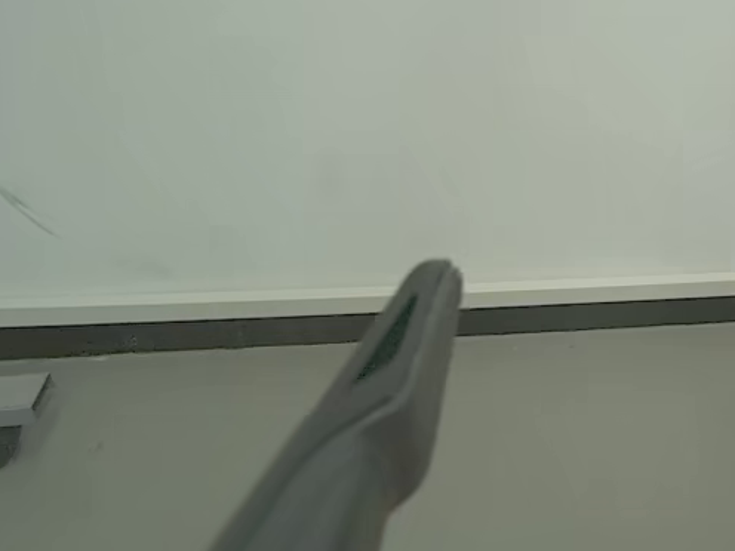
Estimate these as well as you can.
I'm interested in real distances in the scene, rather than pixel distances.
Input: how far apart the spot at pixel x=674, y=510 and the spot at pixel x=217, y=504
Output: Approximately 15.2 inches.
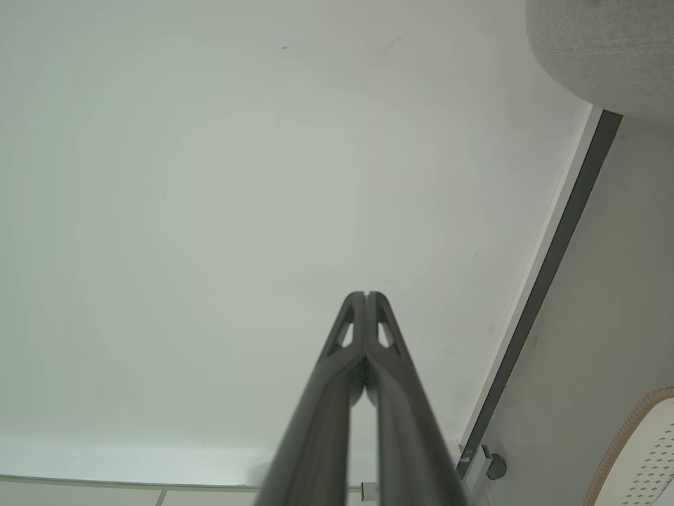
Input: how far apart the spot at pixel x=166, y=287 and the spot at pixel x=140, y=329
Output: Approximately 5.6 inches.
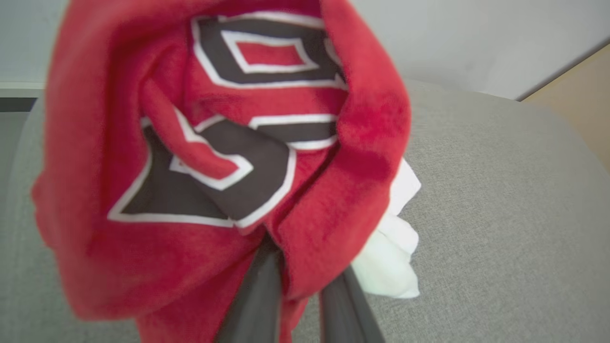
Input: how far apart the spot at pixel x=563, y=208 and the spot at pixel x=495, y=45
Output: Approximately 16.9 inches.
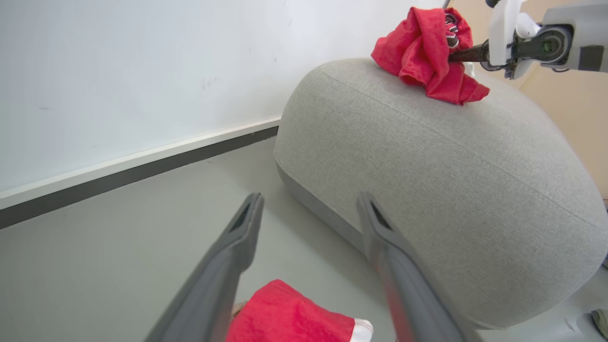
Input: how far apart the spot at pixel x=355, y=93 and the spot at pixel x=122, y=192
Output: Approximately 20.1 inches.
